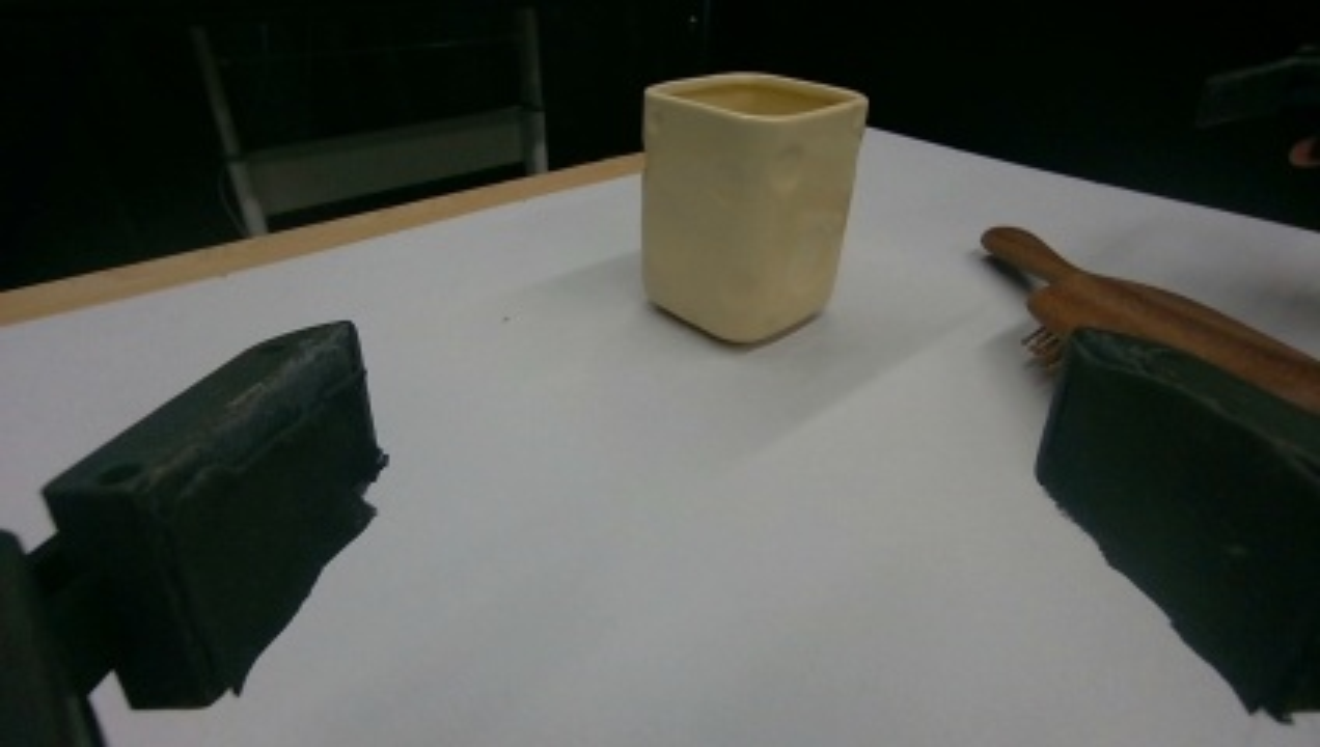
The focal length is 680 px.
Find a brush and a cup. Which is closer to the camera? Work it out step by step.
Brush: at (1084, 300), depth ≈ 29.7 cm
Cup: at (748, 132), depth ≈ 26.7 cm
Depths: 26.7 < 29.7
Closer: cup
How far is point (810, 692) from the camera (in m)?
0.18
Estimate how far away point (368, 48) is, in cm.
168.6
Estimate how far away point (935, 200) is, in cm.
51.6
